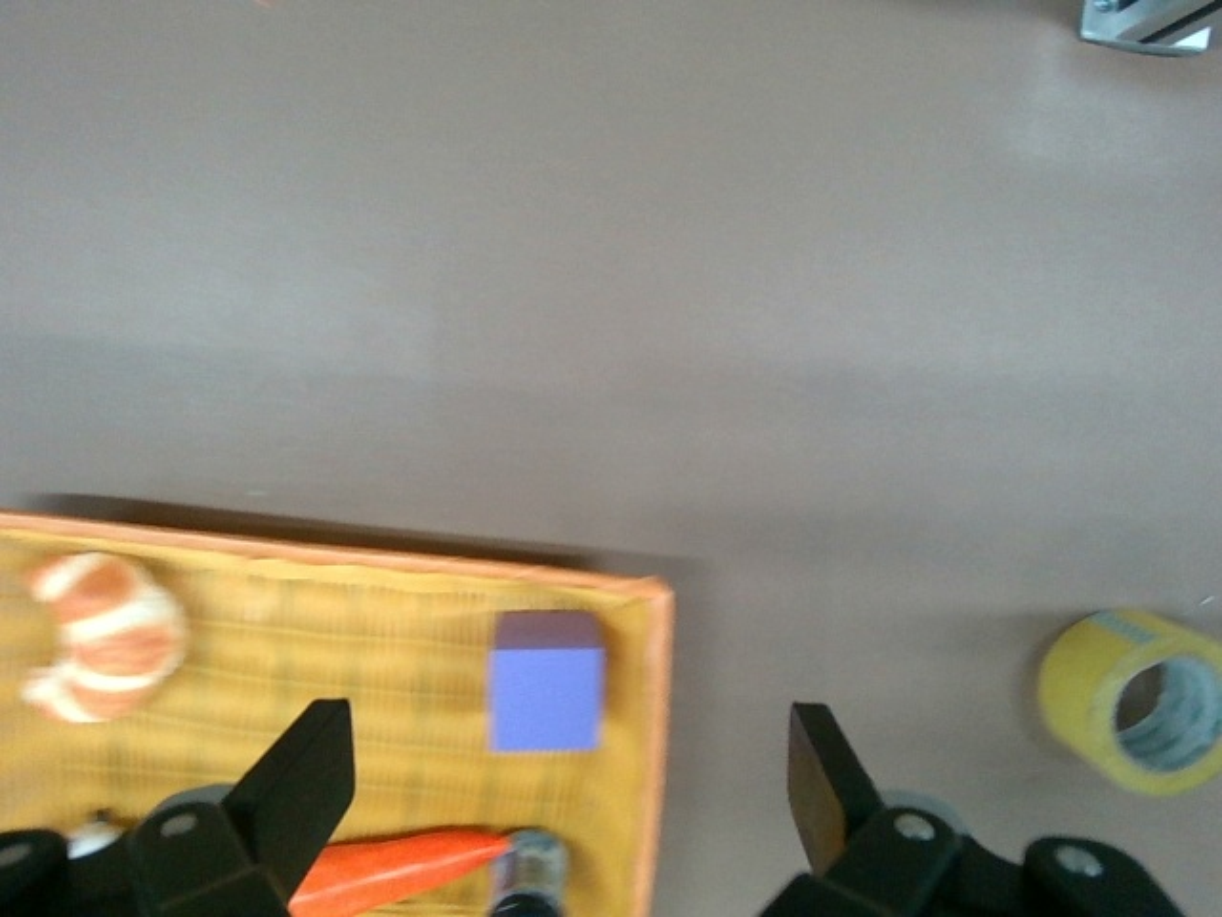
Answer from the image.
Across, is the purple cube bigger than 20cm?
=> No
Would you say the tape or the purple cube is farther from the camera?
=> The tape
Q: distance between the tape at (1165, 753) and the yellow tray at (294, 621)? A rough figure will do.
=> About 57cm
